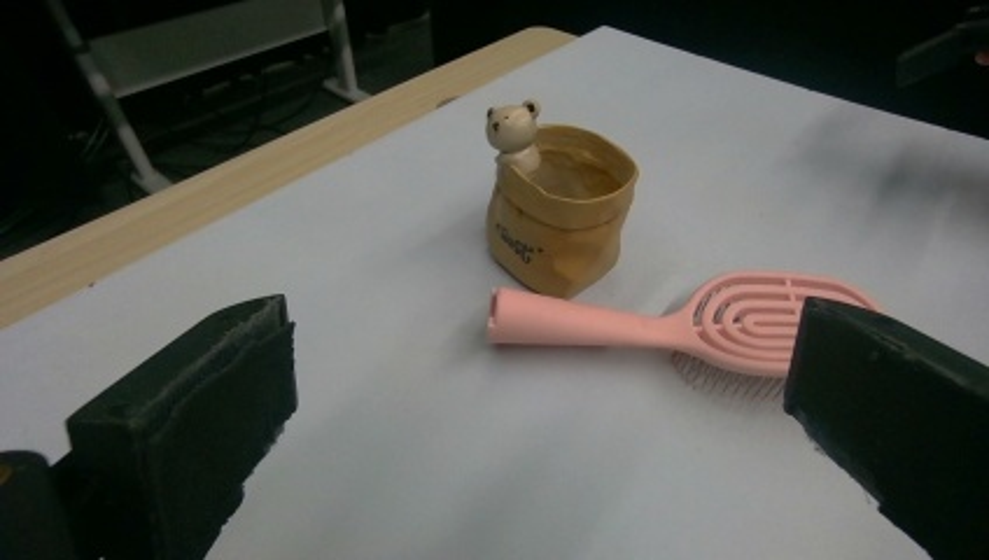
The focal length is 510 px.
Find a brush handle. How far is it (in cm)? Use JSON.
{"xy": [570, 320], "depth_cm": 26.4}
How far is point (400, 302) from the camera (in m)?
0.308
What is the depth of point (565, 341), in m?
0.266
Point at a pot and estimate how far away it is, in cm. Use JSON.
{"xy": [563, 211], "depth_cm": 25.9}
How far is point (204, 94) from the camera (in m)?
1.860
